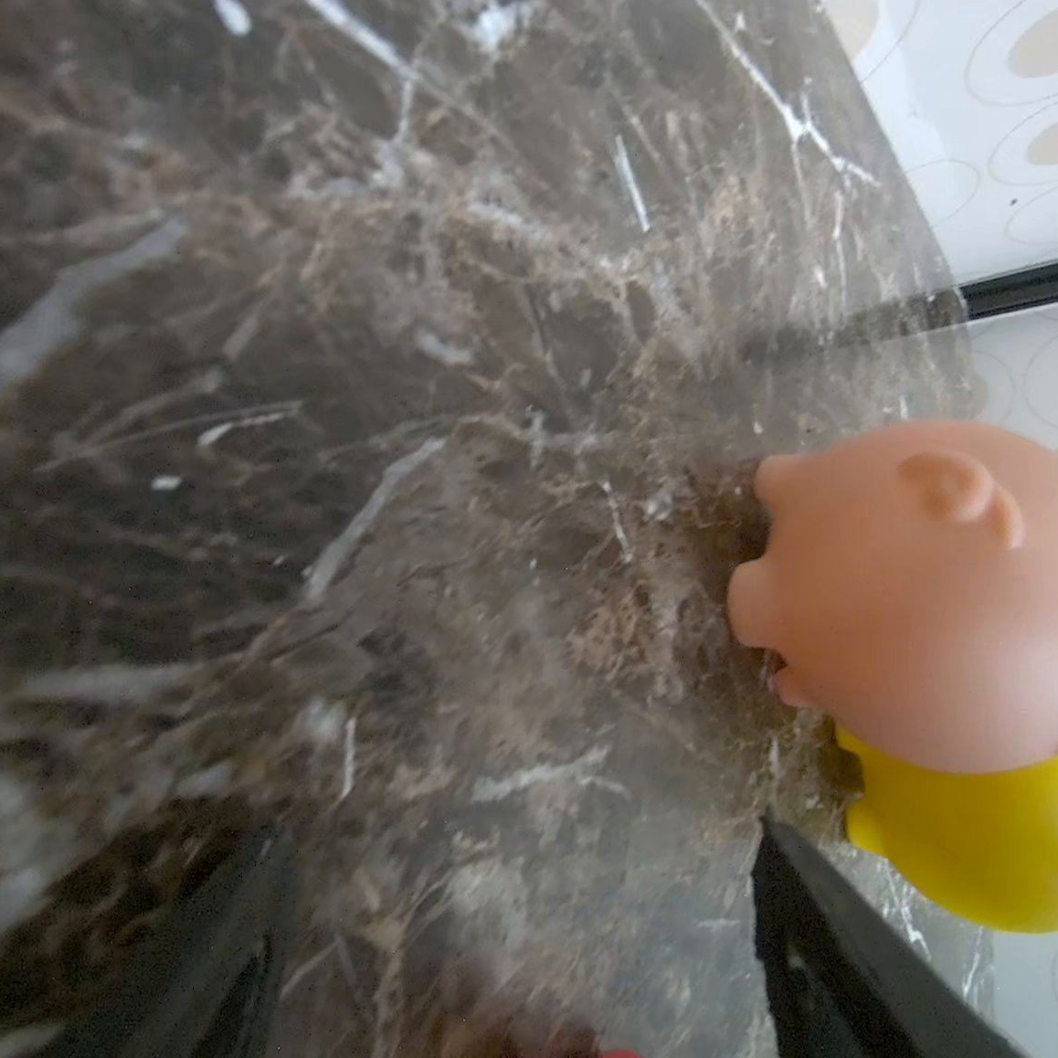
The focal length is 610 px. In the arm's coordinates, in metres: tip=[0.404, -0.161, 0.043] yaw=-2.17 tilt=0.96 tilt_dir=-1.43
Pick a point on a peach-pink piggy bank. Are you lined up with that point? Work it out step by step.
Peach-pink piggy bank: pixel (926, 606)
Where the gripper would land if lowered vertically: (401, 807)
Gap right in the image ≈ 0.133 m
Gap up in the image ≈ 0.034 m
Image right, in the arm's axes = (cos(yaw), sin(yaw)) = (cos(-2.17), sin(-2.17)) = (-0.564, -0.826)
Image up, in the arm's axes = (-sin(yaw), cos(yaw)) = (0.826, -0.564)
Move = gap right × image right + gap up × image up = 0.133 × (-0.564, -0.826) + 0.034 × (0.826, -0.564) = (-0.047, -0.129) m
Goal = tip + move = (0.404, -0.161) + (-0.047, -0.129) = (0.357, -0.290) m
Distance to move = √((-0.047)² + (-0.129)²) = 0.137 m
Lined up (within 0.02 m)? 0.137 ≥ 0.02, so no
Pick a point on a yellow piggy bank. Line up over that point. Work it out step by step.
Yellow piggy bank: pixel (1001, 844)
Where the gripper would land if lowered vertically: (401, 807)
Gap right in the image ≈ 0.245 m
Gap up in the image ≈ -0.056 m
Image right, in the arm's axes = (cos(yaw), sin(yaw)) = (cos(-2.17), sin(-2.17)) = (-0.564, -0.826)
Image up, in the arm's axes = (-sin(yaw), cos(yaw)) = (0.826, -0.564)
Move = gap right × image right + gap up × image up = 0.245 × (-0.564, -0.826) + (-0.056) × (0.826, -0.564) = (-0.184, -0.171) m
Goal = tip + move = (0.404, -0.161) + (-0.184, -0.171) = (0.220, -0.332) m
Distance to move = √((-0.184)² + (-0.171)²) = 0.251 m
Lined up before moving (within 0.02 m)? 0.251 ≥ 0.02, so no
